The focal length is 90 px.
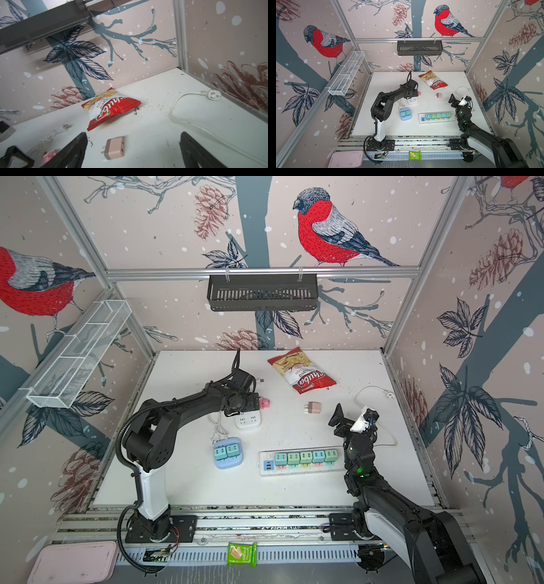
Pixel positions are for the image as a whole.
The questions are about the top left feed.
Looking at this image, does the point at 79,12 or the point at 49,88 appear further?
the point at 49,88

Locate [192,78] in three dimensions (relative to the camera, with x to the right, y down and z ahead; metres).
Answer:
(0.265, -0.016, 0.420)

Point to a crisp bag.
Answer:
(110, 107)

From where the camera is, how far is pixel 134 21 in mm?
479

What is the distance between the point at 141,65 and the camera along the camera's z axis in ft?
1.883

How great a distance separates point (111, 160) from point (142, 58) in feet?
1.513

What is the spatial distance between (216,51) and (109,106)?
1.398 ft

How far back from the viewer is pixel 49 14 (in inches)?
11.92

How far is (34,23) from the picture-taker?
12.06 inches

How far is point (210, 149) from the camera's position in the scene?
7.90 inches

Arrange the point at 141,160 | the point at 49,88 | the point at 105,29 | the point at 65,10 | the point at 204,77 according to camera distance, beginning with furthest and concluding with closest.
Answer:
1. the point at 49,88
2. the point at 105,29
3. the point at 204,77
4. the point at 65,10
5. the point at 141,160

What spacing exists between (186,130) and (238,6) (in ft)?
1.042

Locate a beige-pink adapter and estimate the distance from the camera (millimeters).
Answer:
(115, 147), 242 millimeters

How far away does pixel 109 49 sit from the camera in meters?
0.523

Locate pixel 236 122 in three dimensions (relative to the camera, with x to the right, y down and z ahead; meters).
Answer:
(0.248, 0.091, 0.226)

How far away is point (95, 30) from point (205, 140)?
583mm

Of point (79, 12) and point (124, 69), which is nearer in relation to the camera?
point (79, 12)

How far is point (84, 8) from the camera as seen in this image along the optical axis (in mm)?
356

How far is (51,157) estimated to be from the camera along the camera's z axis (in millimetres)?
274

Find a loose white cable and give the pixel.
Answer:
[199, 126]
